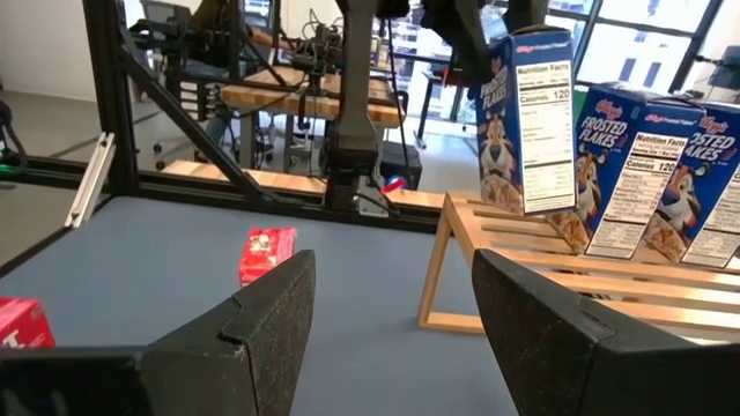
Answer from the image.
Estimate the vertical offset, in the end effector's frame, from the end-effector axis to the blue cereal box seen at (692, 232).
69 millimetres down

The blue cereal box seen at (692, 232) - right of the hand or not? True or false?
True

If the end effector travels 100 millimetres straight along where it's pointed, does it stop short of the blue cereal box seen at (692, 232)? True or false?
True

